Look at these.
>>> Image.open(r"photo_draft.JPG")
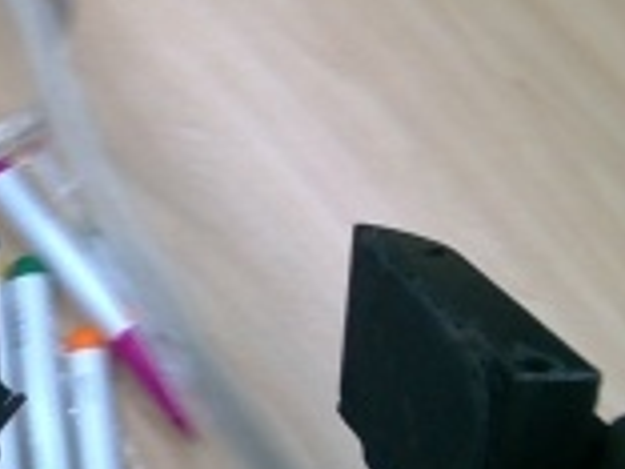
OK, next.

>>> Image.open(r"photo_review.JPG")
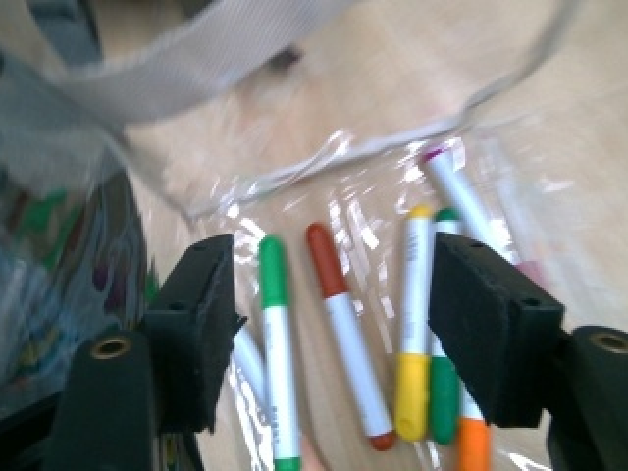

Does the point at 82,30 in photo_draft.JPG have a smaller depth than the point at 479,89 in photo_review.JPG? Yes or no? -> no
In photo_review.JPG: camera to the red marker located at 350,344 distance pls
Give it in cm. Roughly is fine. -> 25
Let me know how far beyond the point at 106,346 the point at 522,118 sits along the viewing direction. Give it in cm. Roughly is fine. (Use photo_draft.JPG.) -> 9
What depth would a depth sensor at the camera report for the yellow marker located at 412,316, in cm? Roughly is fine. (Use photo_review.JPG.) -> 25
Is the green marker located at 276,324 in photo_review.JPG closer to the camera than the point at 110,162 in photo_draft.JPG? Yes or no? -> yes
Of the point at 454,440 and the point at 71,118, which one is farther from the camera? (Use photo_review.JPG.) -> point at 454,440
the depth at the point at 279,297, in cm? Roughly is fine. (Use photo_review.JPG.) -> 25
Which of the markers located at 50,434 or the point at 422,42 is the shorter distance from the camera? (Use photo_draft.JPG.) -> markers located at 50,434
